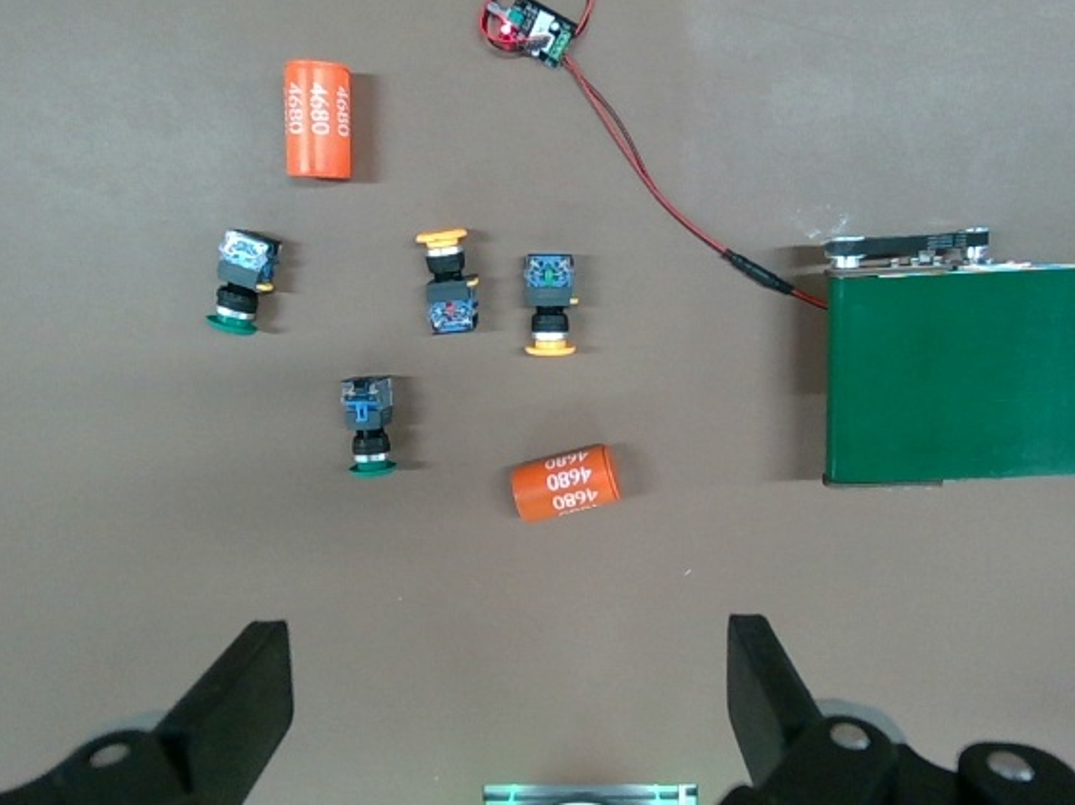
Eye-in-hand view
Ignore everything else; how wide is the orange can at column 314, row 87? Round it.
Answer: It measures about 5 centimeters.
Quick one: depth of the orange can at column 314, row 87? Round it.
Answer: Depth: 52 centimeters.
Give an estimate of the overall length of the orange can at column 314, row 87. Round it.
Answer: I'd say 8 centimeters.
